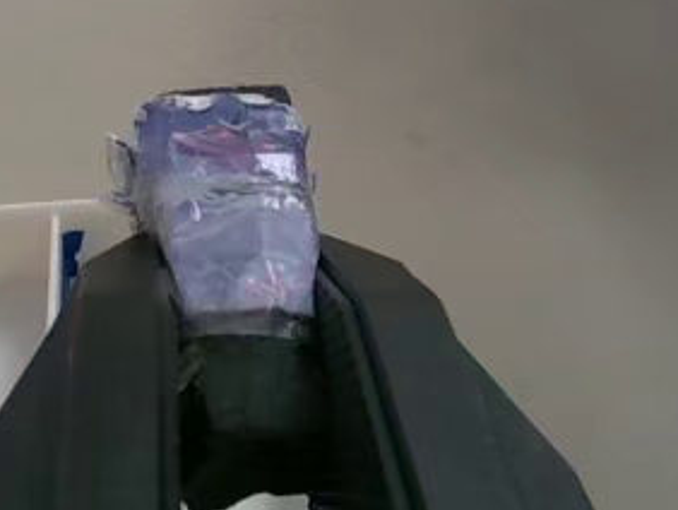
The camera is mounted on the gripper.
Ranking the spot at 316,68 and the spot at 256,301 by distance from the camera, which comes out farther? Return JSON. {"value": "spot at 316,68"}
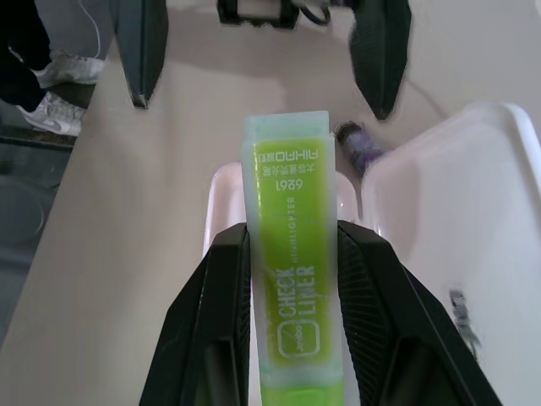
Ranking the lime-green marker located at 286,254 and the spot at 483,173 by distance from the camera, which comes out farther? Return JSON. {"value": "spot at 483,173"}
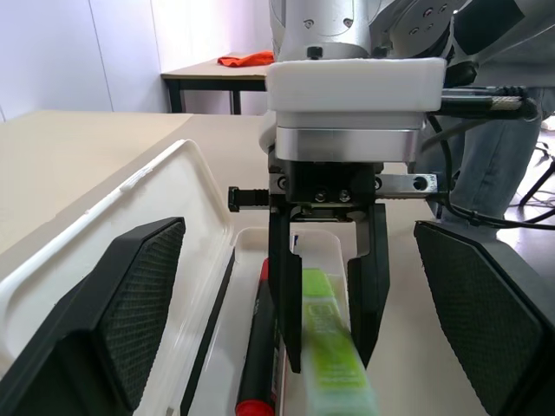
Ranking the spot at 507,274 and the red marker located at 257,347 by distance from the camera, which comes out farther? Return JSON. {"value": "red marker located at 257,347"}
